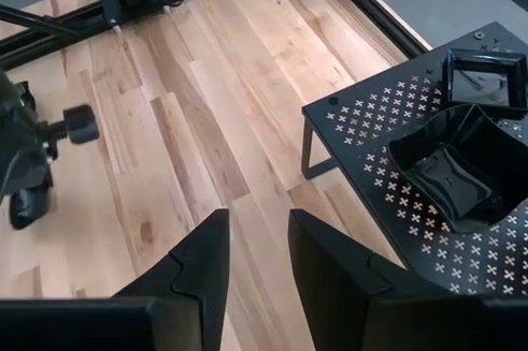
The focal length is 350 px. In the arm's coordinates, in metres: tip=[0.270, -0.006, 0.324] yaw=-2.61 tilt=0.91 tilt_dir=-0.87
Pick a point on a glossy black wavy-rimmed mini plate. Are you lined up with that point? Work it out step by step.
Glossy black wavy-rimmed mini plate: at (468, 165)
Going straight down, the gripper lands at: (302, 326)
Error right in the picture: about 0.152 m
Error up in the picture: about 0.105 m
Picture right, in the arm's axes = (cos(yaw), sin(yaw)) = (cos(-2.61), sin(-2.61)) = (-0.862, -0.507)
Picture up, in the arm's axes = (-sin(yaw), cos(yaw)) = (0.507, -0.862)
Move = error right * picture right + error up * picture up = 0.152 * (-0.862, -0.507) + 0.105 * (0.507, -0.862) = (-0.078, -0.168) m
Goal = tip + move = (0.270, -0.006) + (-0.078, -0.168) = (0.192, -0.174) m
Distance to move = sqrt((-0.078)^2 + (-0.168)^2) = 0.185 m
Lined up (within 0.02 m)? 0.185 >= 0.02, so no
